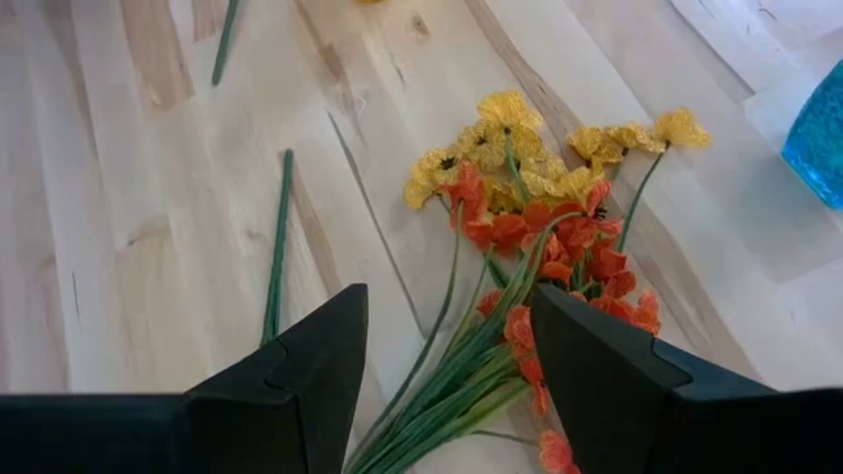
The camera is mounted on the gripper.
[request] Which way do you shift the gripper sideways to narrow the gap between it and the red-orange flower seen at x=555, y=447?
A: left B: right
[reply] B
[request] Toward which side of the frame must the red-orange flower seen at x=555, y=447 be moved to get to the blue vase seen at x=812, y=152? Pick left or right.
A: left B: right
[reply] B
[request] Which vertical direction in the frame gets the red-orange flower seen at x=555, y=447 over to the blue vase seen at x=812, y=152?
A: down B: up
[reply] B
